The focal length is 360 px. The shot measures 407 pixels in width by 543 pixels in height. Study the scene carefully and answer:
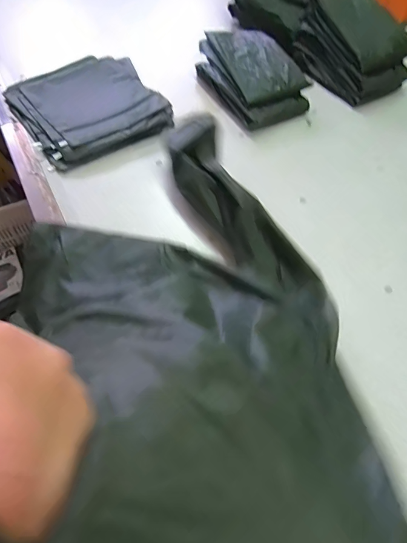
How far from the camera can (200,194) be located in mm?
671

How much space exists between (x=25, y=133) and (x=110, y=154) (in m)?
0.228

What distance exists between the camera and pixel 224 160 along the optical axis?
762 mm

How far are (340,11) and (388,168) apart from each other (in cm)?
46.9

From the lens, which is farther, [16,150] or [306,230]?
[16,150]

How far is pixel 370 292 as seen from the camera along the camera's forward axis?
0.627 m

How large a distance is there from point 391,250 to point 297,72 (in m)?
0.535

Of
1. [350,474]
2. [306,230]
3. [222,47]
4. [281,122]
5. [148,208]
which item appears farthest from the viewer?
[222,47]

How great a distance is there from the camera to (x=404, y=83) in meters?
0.965

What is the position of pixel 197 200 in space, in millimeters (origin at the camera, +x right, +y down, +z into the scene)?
(-11, -135, 687)

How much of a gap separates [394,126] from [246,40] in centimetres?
44.6

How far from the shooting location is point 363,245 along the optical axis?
0.672 metres

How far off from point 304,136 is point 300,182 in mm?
154

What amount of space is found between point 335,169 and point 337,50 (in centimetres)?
37.4

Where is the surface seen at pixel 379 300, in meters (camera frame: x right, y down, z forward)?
(0.307, 0.051, 0.624)

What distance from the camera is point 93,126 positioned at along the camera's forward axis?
0.822m

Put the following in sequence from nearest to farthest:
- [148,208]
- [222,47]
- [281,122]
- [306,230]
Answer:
[306,230], [148,208], [281,122], [222,47]

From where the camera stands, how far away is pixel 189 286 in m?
0.521

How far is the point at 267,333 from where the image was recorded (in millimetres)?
427

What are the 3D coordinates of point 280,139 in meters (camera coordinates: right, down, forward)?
(0.183, -0.314, 0.853)

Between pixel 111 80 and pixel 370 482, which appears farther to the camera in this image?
pixel 111 80

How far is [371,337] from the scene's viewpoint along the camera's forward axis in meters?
0.588

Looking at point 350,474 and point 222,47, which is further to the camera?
point 222,47
